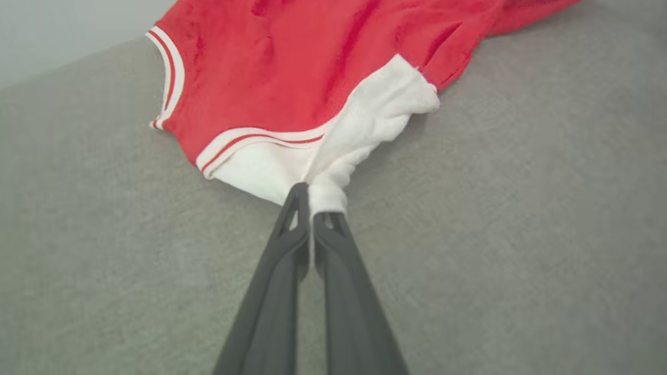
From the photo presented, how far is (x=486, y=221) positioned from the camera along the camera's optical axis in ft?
0.58

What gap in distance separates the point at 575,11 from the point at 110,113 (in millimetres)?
459

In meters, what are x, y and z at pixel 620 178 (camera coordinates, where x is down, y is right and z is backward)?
(-0.006, 0.191, -0.190)

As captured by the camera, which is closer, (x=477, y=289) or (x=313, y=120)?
(x=477, y=289)

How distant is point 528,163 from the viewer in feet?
0.64

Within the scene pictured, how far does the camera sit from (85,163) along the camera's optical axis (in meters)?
0.21

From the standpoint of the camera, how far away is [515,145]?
0.658 ft

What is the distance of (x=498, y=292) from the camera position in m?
0.16

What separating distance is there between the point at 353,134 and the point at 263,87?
0.312ft

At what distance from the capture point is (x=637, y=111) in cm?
21.6

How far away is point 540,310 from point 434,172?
0.306 feet

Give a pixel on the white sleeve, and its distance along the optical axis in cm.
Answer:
(362, 125), 17.8 cm

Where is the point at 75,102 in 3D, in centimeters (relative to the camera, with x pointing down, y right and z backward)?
(-8.1, -24.8, -26.1)

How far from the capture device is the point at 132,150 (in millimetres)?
217

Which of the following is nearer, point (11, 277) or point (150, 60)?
point (11, 277)

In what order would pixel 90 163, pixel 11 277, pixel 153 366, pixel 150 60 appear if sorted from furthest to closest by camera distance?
1. pixel 150 60
2. pixel 90 163
3. pixel 11 277
4. pixel 153 366

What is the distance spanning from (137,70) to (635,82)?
0.45m

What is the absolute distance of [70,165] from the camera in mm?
215
